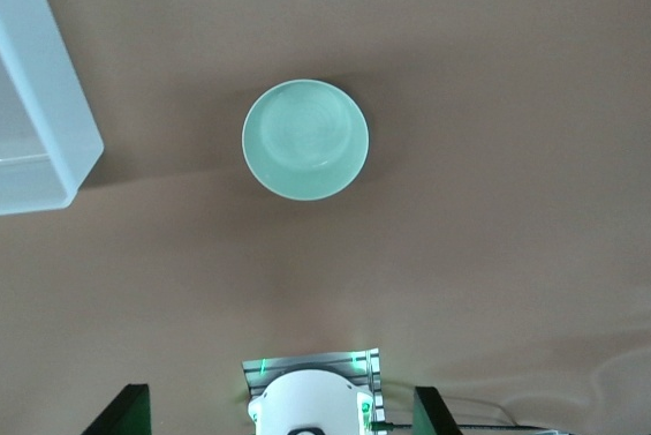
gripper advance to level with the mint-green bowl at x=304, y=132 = 31 cm.
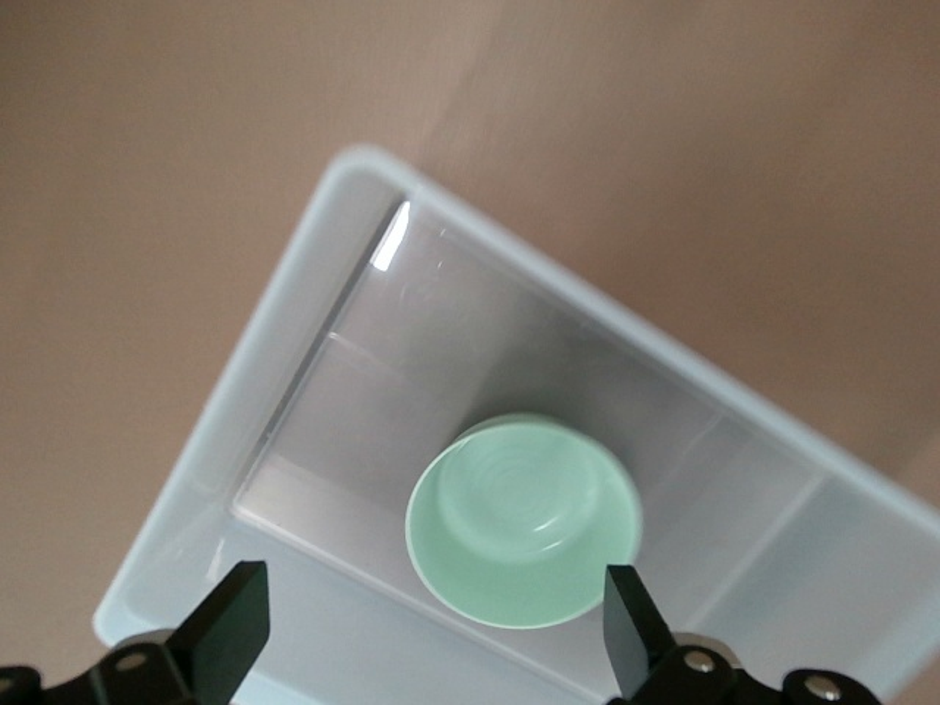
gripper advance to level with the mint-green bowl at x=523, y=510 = 18 cm.
